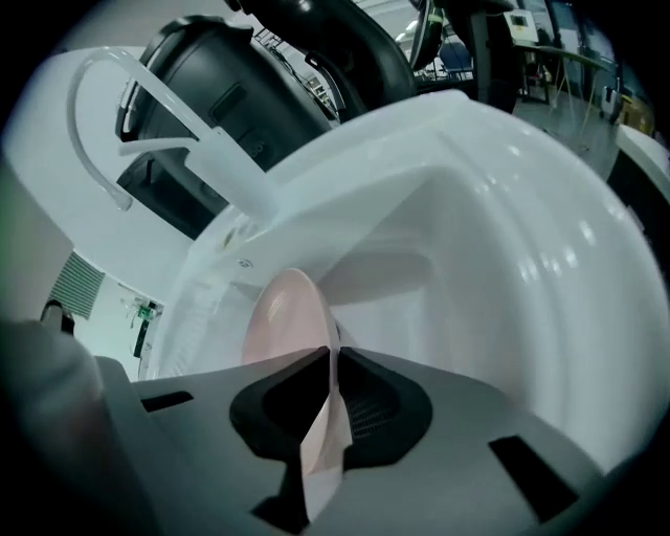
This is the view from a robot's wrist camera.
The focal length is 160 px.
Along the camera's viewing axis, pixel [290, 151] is 373 mm out.
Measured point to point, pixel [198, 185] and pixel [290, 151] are 353 mm apart.
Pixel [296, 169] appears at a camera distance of 153 mm.
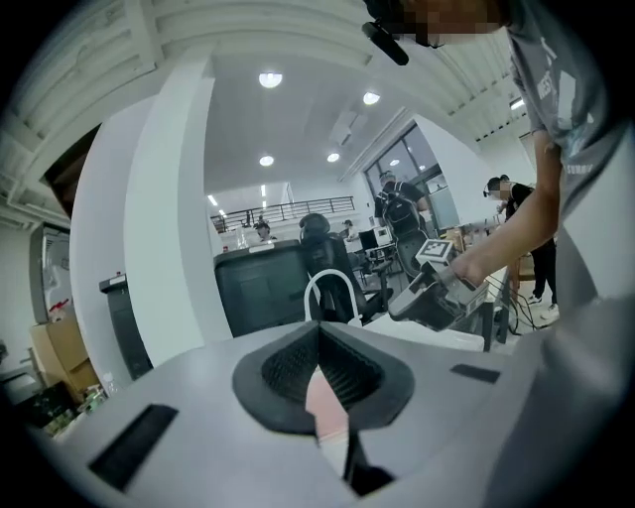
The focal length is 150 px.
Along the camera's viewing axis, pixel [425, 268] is 251 mm out.
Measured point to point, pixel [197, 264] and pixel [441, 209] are 5339 mm apart.
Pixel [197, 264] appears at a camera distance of 382 mm.
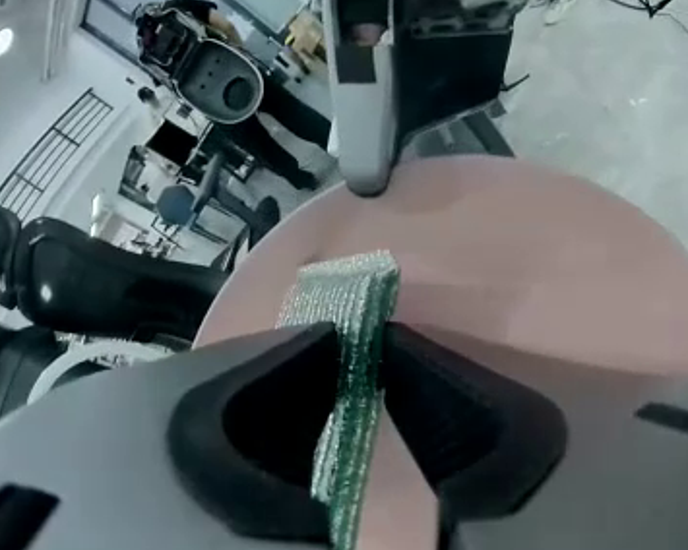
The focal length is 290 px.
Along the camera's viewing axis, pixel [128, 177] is 4317 mm out.
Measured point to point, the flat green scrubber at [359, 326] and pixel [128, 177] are 5891 mm apart.
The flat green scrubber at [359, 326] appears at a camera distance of 109 mm.
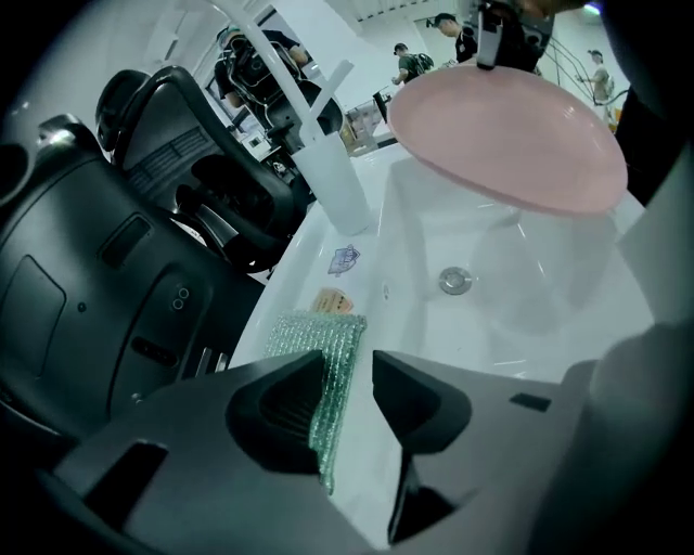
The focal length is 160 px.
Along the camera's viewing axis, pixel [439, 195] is 297 mm out.
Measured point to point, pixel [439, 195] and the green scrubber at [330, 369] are 365 mm apart.
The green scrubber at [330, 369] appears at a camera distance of 109 mm.
